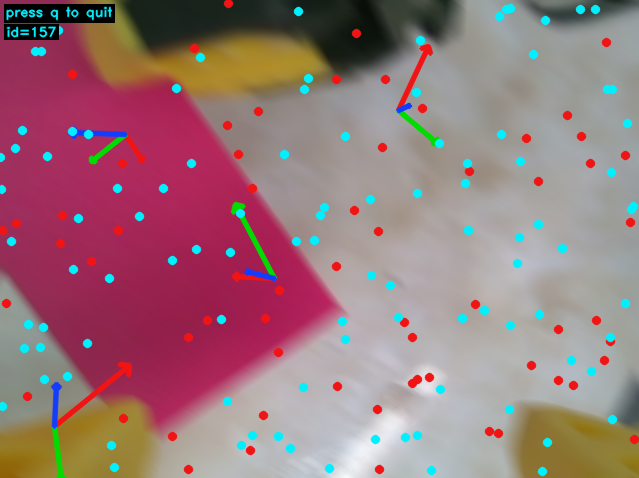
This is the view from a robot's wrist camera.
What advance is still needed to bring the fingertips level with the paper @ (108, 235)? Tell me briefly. Approximately 102 mm.
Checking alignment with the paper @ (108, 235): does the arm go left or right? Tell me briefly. Left, judging by the image.
